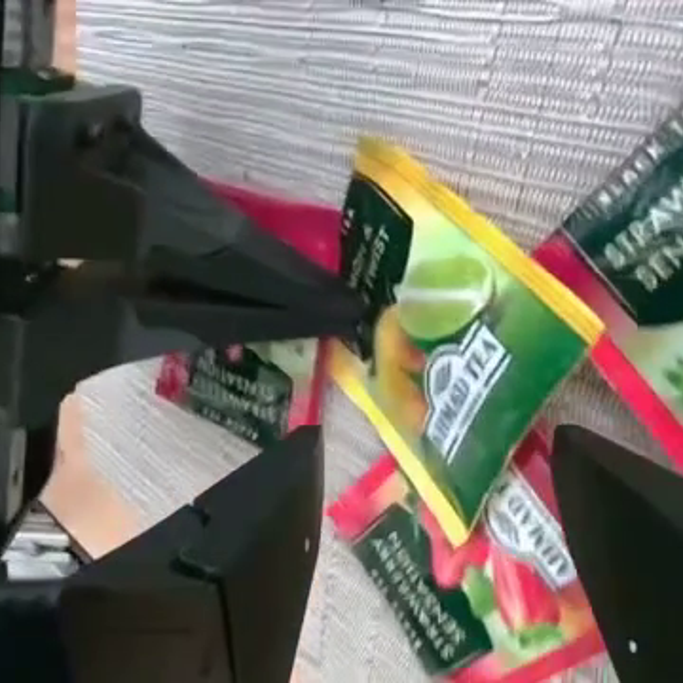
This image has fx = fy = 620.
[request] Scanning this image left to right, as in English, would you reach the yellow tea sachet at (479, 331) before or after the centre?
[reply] After.
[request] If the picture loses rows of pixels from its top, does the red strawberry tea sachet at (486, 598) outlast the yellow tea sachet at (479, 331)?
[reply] Yes.
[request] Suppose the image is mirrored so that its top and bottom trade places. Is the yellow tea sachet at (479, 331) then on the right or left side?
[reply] Right.
